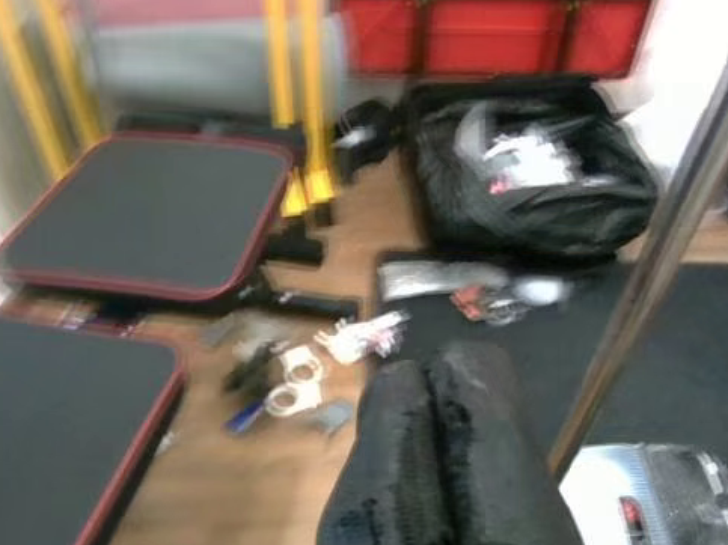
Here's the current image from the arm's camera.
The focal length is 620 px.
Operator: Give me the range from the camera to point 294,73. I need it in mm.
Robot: Looks like 1328 mm.
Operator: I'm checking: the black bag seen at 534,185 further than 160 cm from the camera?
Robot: no
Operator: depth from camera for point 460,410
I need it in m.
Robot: Around 0.080 m.
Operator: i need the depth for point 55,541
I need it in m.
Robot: Maybe 0.421 m.
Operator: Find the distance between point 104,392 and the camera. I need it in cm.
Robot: Around 51.2 cm.
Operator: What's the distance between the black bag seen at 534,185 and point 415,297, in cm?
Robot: About 31.2 cm, straight-line.
